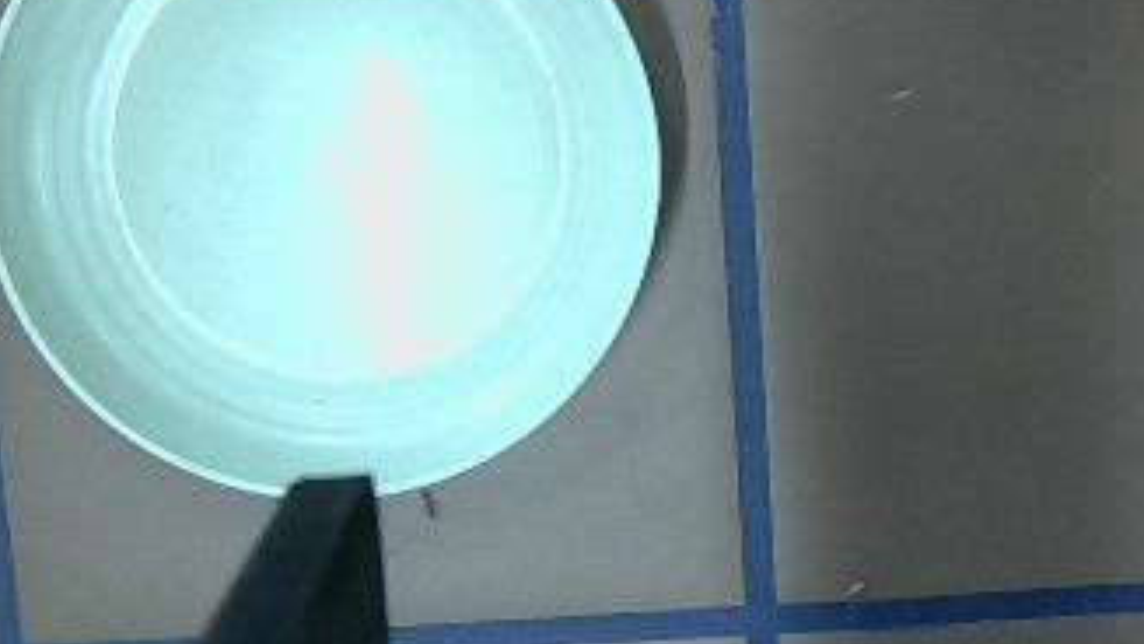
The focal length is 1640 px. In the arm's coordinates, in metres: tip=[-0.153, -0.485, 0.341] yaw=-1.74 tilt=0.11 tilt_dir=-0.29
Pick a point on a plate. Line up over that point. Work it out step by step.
Plate: at (323, 152)
Going straight down, the gripper lands at: (804, 129)
Gap right in the image ~ -0.143 m
Gap up in the image ~ -0.005 m
Image right, in the arm's axes = (cos(yaw), sin(yaw)) = (cos(-1.74), sin(-1.74)) = (-0.168, -0.986)
Image up, in the arm's axes = (-sin(yaw), cos(yaw)) = (0.986, -0.168)
Move = gap right * image right + gap up * image up = -0.143 * (-0.168, -0.986) + (-0.005) * (0.986, -0.168) = (0.019, 0.142) m
Target = tip + move = (-0.153, -0.485) + (0.019, 0.142) = (-0.134, -0.343) m
Length of the move = sqrt(0.019**2 + 0.142**2) = 0.143 m
Lined up before the move (within 0.02 m)? 0.143 >= 0.02, so no
